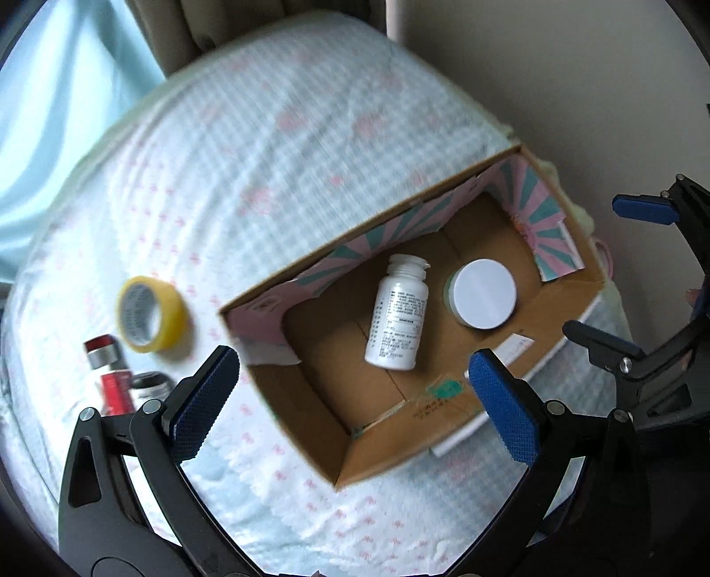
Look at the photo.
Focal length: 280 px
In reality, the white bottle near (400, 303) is 1.8 inches wide.
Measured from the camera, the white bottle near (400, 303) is 9.5 inches away.
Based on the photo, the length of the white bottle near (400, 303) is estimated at 4.2 inches.
